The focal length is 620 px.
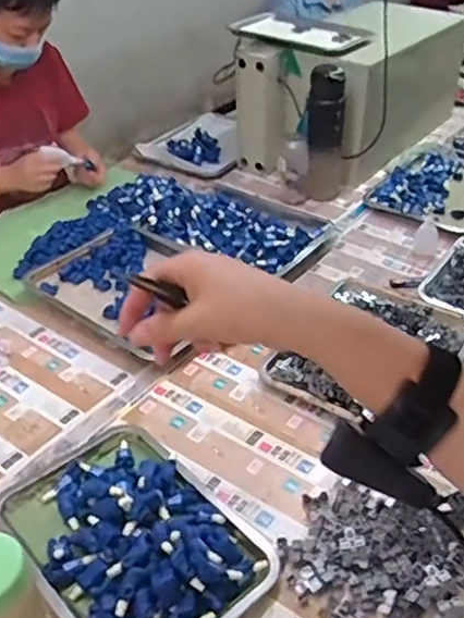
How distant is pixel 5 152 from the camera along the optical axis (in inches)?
51.90

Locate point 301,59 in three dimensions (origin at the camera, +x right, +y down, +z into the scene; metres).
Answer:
(0.150, -0.536, 1.325)

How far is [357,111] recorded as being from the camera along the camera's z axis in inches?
50.15

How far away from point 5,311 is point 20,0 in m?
0.56

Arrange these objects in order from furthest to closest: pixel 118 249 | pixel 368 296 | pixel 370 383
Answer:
1. pixel 118 249
2. pixel 368 296
3. pixel 370 383

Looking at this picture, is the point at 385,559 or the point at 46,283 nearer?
the point at 385,559

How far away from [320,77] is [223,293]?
0.96m

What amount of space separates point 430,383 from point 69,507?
53.8 centimetres

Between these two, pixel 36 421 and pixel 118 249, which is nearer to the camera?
pixel 36 421

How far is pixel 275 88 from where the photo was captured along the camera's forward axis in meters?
1.32

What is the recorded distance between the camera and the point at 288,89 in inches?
53.49

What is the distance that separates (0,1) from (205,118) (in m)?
0.60

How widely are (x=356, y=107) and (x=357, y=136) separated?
0.07 m

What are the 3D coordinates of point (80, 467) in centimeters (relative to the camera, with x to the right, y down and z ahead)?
(-18.8, 19.8, 78.9)

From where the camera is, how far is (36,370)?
0.96 meters

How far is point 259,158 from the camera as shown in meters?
1.42

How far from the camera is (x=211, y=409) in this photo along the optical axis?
34.88 inches

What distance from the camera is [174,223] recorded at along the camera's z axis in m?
1.22

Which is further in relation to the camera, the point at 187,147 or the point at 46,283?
the point at 187,147

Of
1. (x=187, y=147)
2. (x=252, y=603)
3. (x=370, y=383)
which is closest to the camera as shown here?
(x=370, y=383)

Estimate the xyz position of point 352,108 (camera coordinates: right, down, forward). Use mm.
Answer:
(248, -412, 1258)

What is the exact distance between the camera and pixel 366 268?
1146 millimetres

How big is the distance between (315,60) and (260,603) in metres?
1.08
